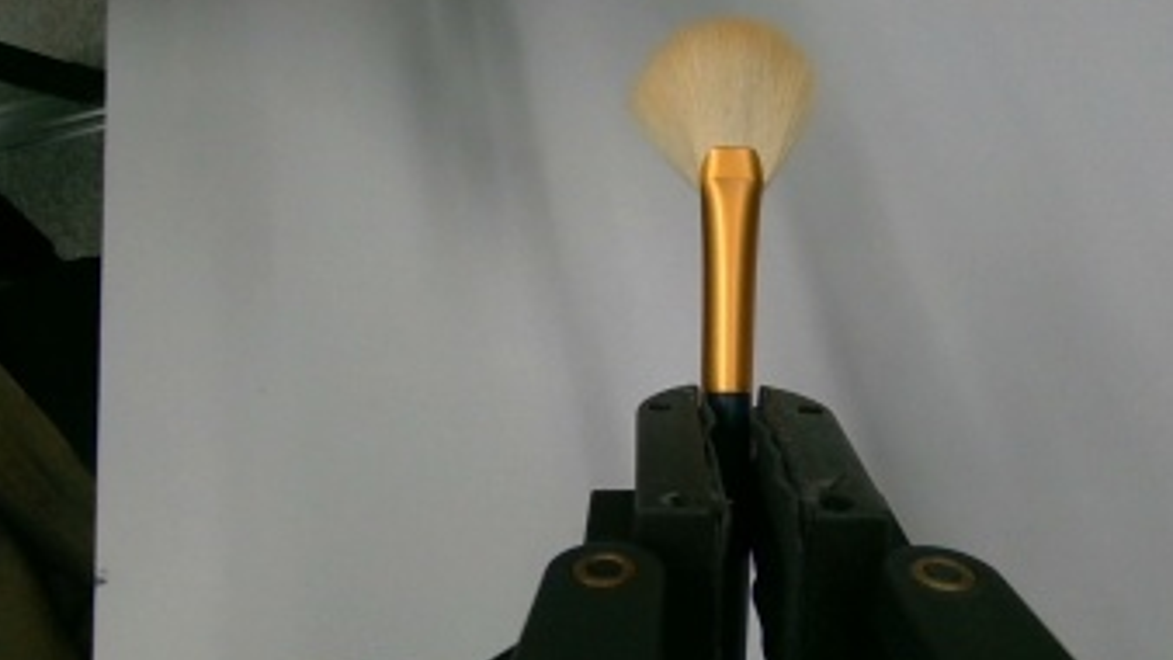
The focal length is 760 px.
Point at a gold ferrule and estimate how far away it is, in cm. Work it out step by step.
Pixel: (730, 178)
Edges: (732, 147), (732, 390)
Span in the image = 390 − 147 = 243 px
Physical span ≈ 2.8 cm
Distance = focal length × physical span ÷ span in the image = 760 × 2.8 ÷ 243 = 8.8 cm
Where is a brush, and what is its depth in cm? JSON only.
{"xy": [720, 99], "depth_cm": 8.9}
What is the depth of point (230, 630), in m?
0.17
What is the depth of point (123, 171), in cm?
22.6
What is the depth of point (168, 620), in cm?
17.6
